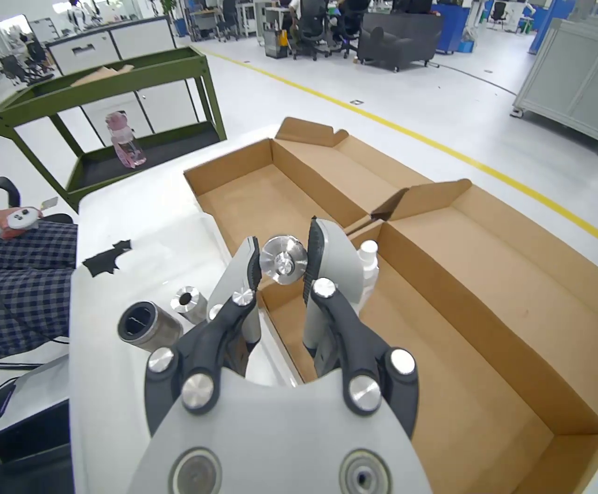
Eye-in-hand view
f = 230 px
Say whether the round metal disc at (x=281, y=265) is located less than 24 cm from the camera that shot this. Return a boolean.

true

Which sits in front relative to the camera, the surface at (x=499, y=38) or the surface at (x=115, y=41)?

surface at (x=115, y=41)

The surface at (x=115, y=41) is how far from the round metal disc at (x=281, y=265) (centimetres)? Digits only.

206

How far does the surface at (x=345, y=10) lie from the point of view of this shot (centimetres)? Digits only.

324

I'd like the distance from the camera to the surface at (x=395, y=44). Answer in centimetres. Digits only.

263

